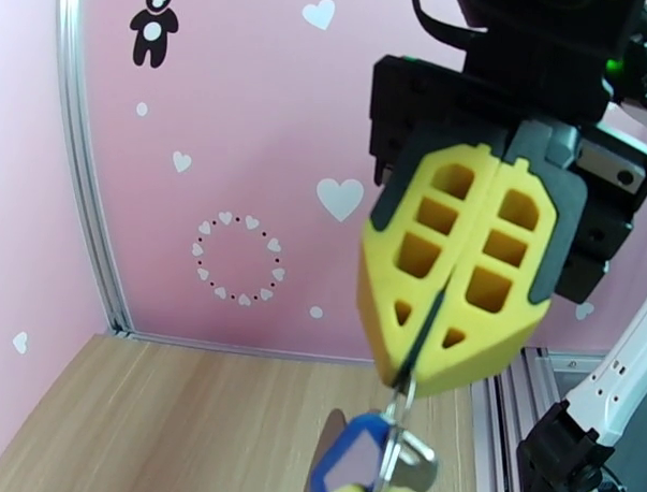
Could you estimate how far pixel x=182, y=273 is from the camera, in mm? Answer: approximately 794 millimeters
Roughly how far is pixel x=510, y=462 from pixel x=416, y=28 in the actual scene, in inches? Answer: approximately 22.8 inches
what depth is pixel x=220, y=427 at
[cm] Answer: approximately 57.7 centimeters
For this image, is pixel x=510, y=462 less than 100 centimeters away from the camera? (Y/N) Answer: Y
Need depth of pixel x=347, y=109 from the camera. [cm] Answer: approximately 61.3 centimeters
